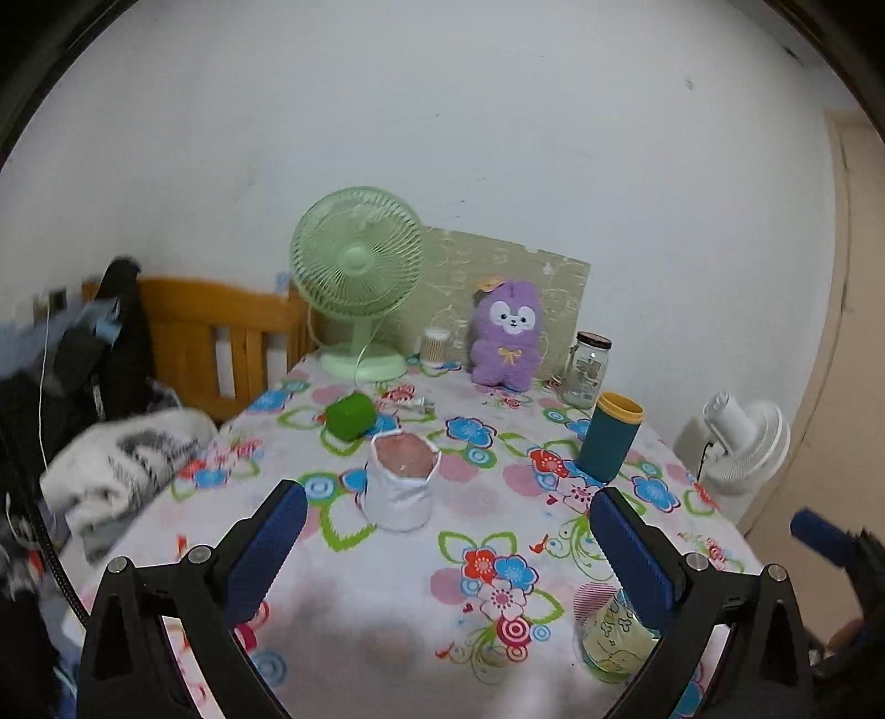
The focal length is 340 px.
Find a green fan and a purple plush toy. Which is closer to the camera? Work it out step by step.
Green fan: at (358, 240), depth ≈ 45.9 cm
Purple plush toy: at (505, 355), depth ≈ 63.4 cm
Comparison: 45.9 < 63.4
Closer: green fan
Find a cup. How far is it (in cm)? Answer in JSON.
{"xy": [615, 420], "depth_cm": 37.9}
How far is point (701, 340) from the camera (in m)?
0.721
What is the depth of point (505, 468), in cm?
41.3
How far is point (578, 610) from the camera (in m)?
0.225
